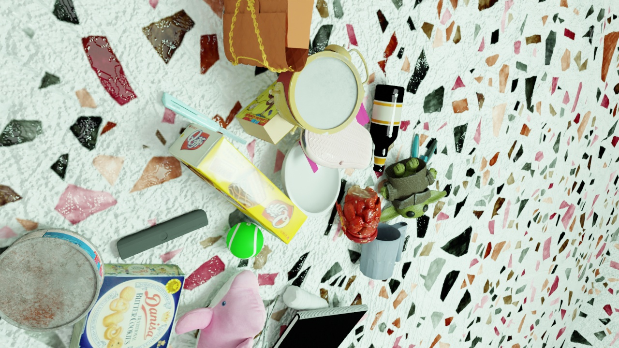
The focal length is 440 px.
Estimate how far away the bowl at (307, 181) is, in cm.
83.5
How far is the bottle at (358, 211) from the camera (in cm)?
93.5
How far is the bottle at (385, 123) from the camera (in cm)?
92.9
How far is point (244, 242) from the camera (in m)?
0.752
